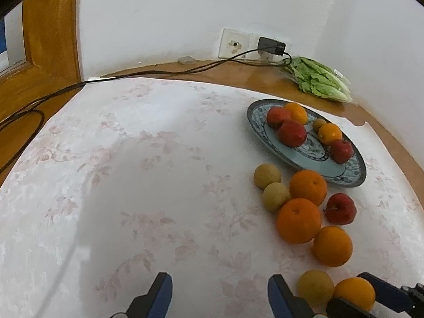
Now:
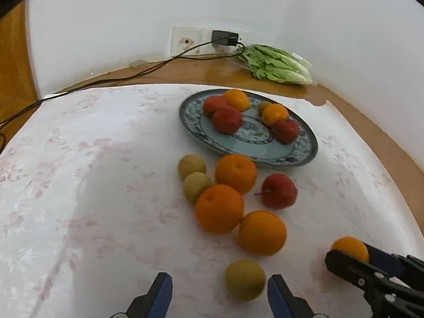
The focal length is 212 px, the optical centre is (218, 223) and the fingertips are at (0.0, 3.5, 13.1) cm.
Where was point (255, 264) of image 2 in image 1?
[325, 275]
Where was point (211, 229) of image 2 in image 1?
[293, 240]
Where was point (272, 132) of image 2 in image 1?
[327, 150]
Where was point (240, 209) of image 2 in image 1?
[320, 223]
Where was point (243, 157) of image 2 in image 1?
[317, 174]
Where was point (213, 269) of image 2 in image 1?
[290, 277]
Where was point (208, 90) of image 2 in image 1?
[267, 99]
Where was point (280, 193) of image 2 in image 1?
[344, 211]
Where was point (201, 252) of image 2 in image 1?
[280, 260]
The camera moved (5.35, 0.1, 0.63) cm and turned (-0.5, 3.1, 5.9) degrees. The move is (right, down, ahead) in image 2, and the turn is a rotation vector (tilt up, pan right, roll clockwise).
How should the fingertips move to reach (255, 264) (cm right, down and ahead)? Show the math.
Same point in image 1: (325, 275)
Lens distortion: too large to triangulate
Depth by eye ≈ 13.3 cm
Right of the camera ≈ 2.4 cm
Down from the camera ≈ 2.7 cm
Offset = (right, down, depth) − fingertips = (2.4, 2.7, 13.3) − (0.0, 3.5, 13.1) = (2.4, -0.8, 0.2) cm
Would the fingertips close on that exact spot? maybe
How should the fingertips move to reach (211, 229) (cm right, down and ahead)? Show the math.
Same point in image 1: (293, 240)
Lens distortion: small
Without the rotation = (293, 240) rotated by (0.5, -3.1, -5.9) degrees = (282, 231)
Shift in x = 282 − 211 = 71 px
Pixels from centre = 282 − 218 = 64 px
Depth = (focal length × move right − pixels from centre × move ahead) / shift = (212 × 5.35 − 64 × 0.63) / 71 = (1134.2 − 40.32) / 71 = 1093.88 / 71 = 15.4 cm
Right of the camera = (x − centre x) × depth / focal length = (211 − 218) × 15.4 / 212 = -0.5 cm
Down from the camera = (y − centre y) × depth / focal length = (229 − 223) × 15.4 / 212 = 0.4 cm
Offset = (right, down, depth) − fingertips = (-0.5, 0.4, 15.4) − (0.0, 3.5, 13.1) = (-0.5, -3.1, 2.3) cm
Would the fingertips close on that exact spot? no
